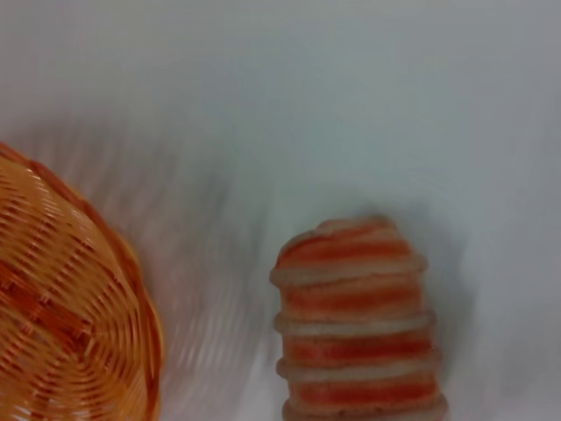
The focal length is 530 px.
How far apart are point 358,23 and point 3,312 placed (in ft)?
0.700

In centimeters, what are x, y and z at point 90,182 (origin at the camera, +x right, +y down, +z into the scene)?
(-9.7, -1.4, 26.4)

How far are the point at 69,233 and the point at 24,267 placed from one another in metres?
0.028

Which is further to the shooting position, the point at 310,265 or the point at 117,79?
the point at 117,79

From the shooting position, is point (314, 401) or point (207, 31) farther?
point (207, 31)

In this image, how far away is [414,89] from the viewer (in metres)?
0.232

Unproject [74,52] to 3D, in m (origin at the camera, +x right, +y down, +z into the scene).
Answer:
(-0.107, -0.080, 0.270)

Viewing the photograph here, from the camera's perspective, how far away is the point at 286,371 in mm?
205

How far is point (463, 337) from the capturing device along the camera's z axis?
22.1cm

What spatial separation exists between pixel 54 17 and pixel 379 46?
166mm

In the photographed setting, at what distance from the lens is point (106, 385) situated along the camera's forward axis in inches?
9.74

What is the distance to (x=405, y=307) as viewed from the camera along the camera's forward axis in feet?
0.649

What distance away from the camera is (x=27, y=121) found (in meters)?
0.273

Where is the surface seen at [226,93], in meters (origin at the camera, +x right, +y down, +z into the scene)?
(-0.028, -0.056, 0.251)

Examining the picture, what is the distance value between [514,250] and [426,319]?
0.051 meters

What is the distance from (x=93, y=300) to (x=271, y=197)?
0.318ft

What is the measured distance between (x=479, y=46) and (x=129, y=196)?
0.173m

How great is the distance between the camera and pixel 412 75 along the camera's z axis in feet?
0.762

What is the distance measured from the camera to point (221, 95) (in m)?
0.251

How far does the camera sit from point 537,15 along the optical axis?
22.2 cm
